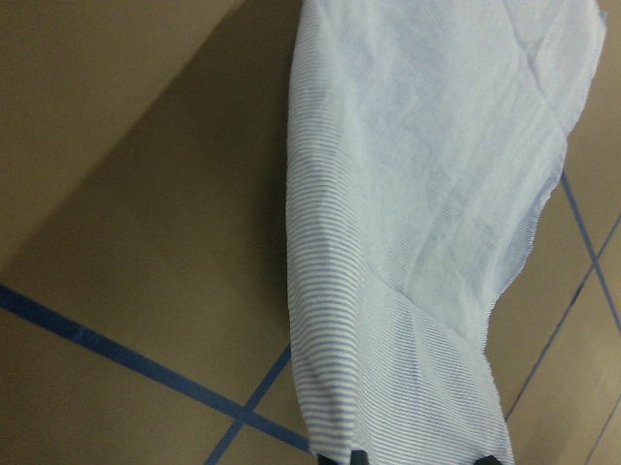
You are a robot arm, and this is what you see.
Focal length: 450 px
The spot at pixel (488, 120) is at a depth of 403 mm.
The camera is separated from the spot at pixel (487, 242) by 435 mm.
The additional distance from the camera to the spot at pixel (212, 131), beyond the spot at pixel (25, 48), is 57 mm.
